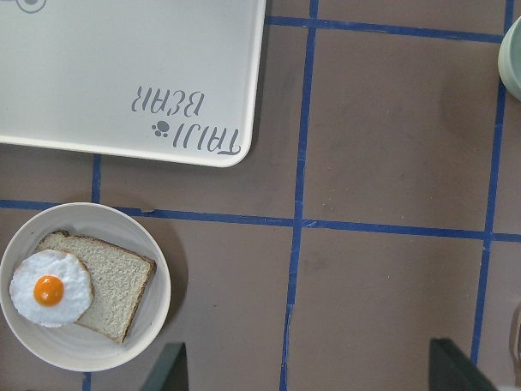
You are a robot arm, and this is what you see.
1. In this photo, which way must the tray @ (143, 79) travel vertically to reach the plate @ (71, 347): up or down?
down
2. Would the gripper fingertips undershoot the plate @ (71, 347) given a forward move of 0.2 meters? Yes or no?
Yes
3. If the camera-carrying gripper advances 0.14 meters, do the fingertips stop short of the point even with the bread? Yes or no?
Yes
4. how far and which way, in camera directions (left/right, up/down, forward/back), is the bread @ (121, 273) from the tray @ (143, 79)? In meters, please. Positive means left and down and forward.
(0.024, 0.230, -0.005)
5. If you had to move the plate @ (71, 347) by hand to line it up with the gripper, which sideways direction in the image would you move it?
right
